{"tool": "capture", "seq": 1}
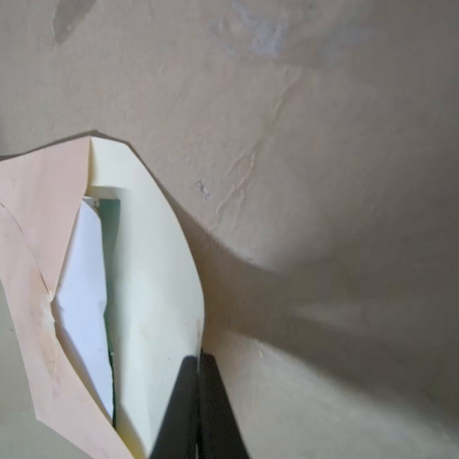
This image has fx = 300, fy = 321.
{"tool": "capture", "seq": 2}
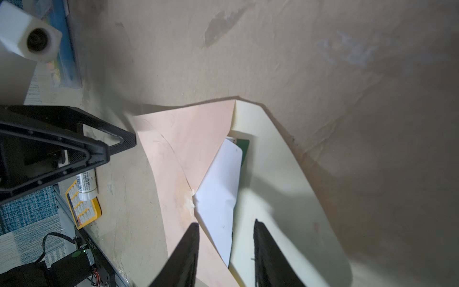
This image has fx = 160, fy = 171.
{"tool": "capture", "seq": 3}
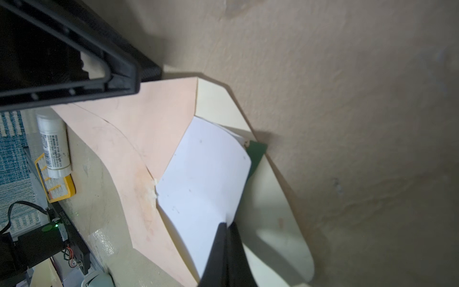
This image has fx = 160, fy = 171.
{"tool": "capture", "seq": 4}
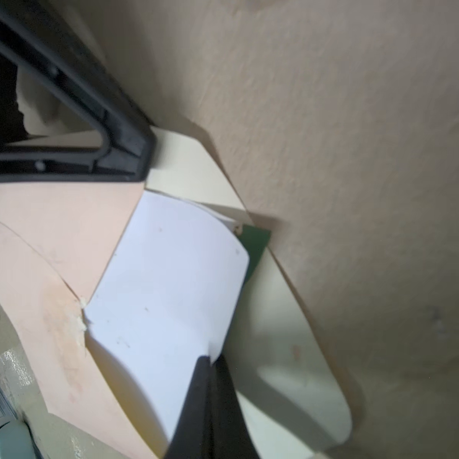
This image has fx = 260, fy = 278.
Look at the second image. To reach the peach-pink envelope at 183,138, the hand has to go left.
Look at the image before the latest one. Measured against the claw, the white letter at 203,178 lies left.
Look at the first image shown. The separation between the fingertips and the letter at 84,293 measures 8 centimetres.
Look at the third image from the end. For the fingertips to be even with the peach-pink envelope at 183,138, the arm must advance 6 centimetres.
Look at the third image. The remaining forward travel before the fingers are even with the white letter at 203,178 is 2 centimetres.
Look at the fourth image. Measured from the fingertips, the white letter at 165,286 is 3 centimetres away.
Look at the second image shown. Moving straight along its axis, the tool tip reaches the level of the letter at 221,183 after 4 centimetres.
